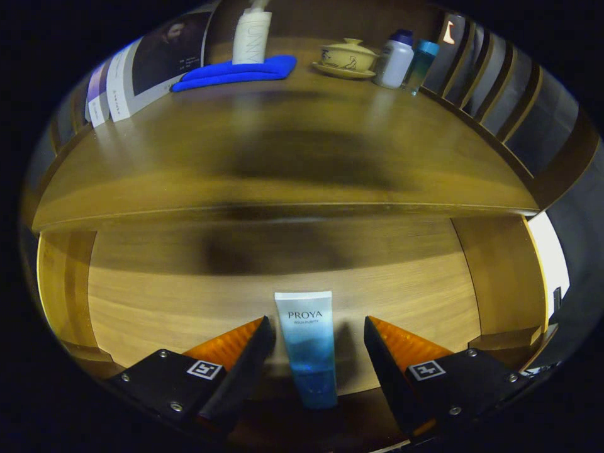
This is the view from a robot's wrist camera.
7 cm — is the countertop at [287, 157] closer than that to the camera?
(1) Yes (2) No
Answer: (2) No
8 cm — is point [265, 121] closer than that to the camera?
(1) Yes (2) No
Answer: (2) No
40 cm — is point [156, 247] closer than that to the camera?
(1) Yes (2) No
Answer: (1) Yes
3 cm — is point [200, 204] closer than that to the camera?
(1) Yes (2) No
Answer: (2) No
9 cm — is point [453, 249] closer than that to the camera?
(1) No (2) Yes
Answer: (1) No
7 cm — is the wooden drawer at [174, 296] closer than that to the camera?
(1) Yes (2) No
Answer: (2) No
